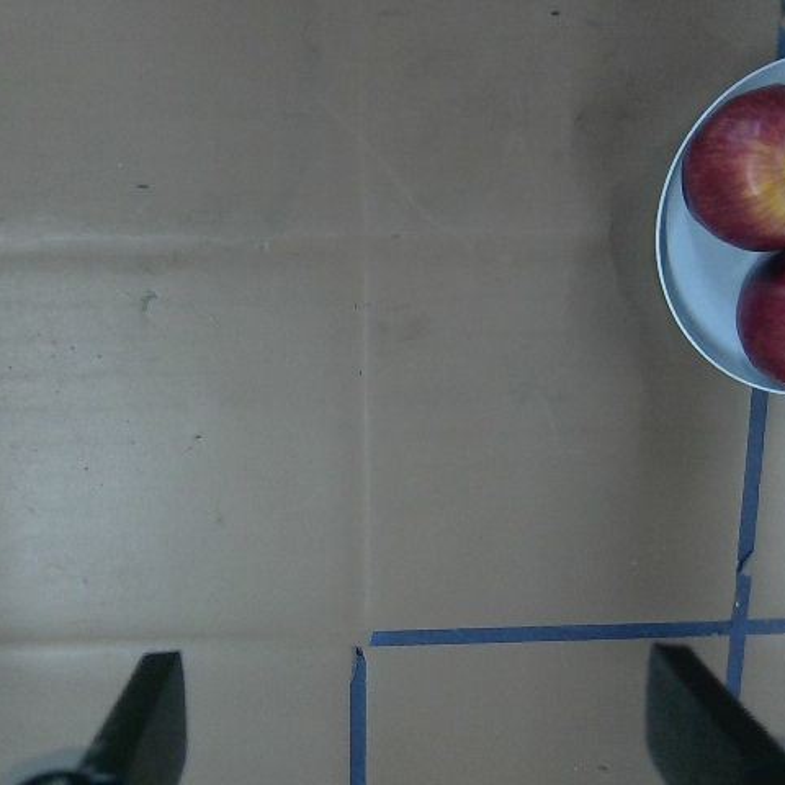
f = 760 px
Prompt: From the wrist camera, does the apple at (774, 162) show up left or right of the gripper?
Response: Confirmed: right.

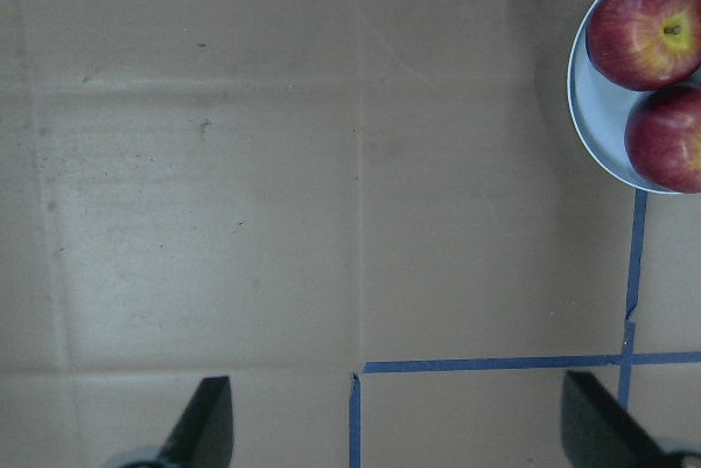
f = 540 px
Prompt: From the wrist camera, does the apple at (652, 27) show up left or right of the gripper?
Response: Confirmed: right.

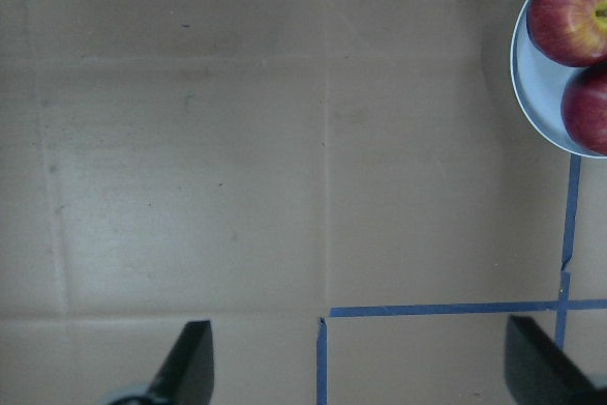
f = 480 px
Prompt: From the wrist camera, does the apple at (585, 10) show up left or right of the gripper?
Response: Confirmed: right.

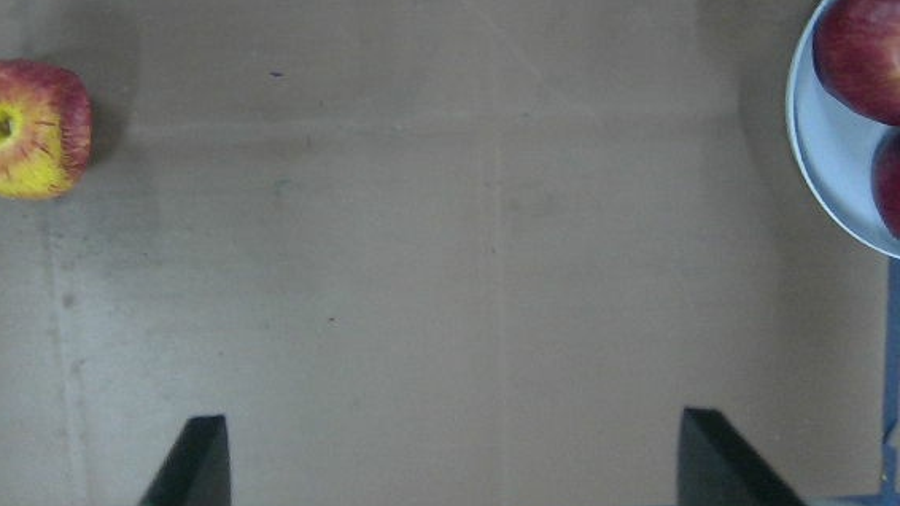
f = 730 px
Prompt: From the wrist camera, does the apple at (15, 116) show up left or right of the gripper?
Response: Confirmed: left.

